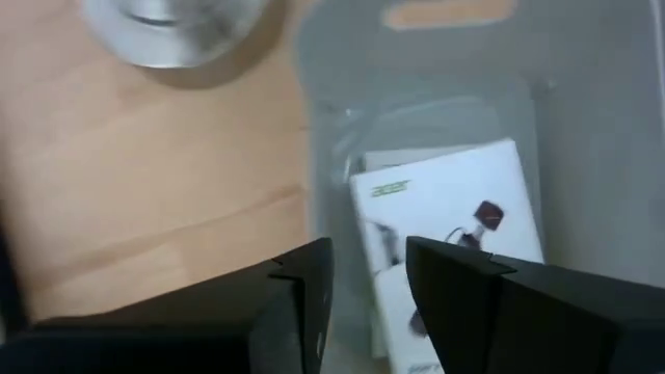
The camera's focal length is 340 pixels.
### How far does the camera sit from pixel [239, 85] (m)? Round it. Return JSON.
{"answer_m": 0.23}

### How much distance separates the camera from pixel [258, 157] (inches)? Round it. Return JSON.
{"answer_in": 9}

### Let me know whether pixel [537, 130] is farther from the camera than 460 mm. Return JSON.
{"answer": false}

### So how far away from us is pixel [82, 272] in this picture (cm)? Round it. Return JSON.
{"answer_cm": 24}

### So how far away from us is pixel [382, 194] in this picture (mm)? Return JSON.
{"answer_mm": 179}

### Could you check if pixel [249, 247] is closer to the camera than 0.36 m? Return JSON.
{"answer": true}

